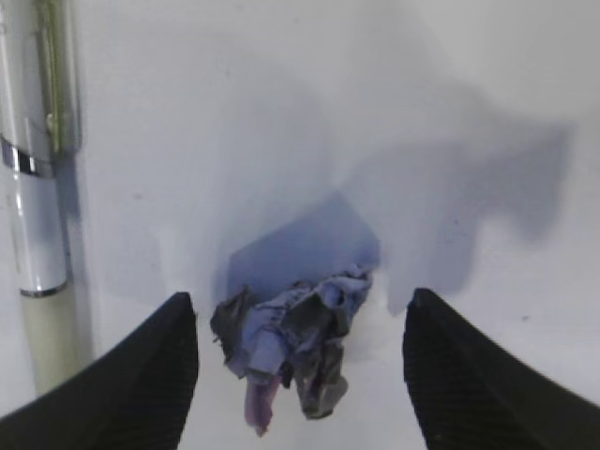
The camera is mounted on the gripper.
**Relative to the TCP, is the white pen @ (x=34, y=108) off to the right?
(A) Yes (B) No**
(B)

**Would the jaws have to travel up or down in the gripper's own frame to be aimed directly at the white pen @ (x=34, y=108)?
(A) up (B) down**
(A)

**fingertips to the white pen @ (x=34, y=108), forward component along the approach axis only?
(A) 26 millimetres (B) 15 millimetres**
(B)

